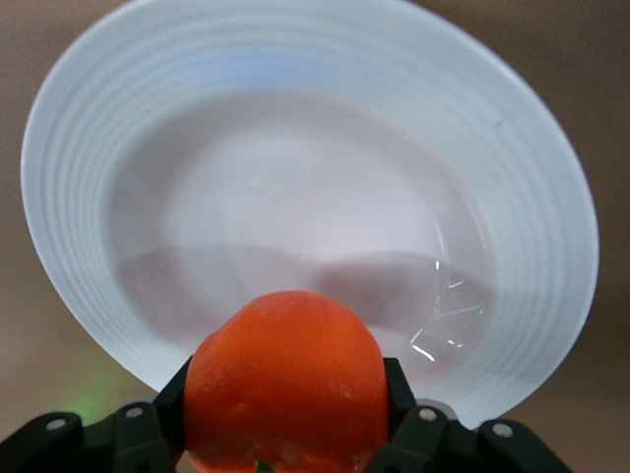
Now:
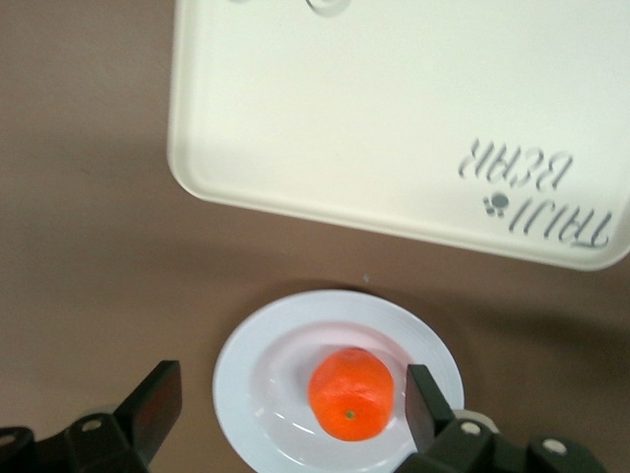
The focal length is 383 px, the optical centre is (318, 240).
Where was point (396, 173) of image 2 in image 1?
out of view
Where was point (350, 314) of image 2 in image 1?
[254, 69]
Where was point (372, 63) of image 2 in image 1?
out of view
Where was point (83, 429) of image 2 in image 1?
on the gripper
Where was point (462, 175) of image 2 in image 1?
out of view
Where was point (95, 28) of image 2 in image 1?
out of view
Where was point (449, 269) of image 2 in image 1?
out of view
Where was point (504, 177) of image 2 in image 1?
out of view
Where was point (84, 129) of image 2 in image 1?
out of view
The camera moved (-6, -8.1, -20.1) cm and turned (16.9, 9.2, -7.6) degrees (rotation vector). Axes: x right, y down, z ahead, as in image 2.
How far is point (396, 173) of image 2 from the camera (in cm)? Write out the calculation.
Match in image 1: out of view, so can't triangulate
Depth by eye ≈ 30.8 cm
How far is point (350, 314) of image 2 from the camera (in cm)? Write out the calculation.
Match in image 1: (254, 69)
Lens distortion: small
Corrected for the turn = (254, 69) rotated by (-16.9, -9.2, 7.6) degrees = (212, 178)
Shift in x = 212 − 350 = -138 px
Pixels from centre = 212 − 318 = -106 px
Depth = (focal length × move right − pixels from centre × move ahead) / shift = (383 × (-6) − (-106) × (-20.1)) / (-138) = (-2298 − 2130.6) / (-138) = -4428.6 / (-138) = 32.1 cm
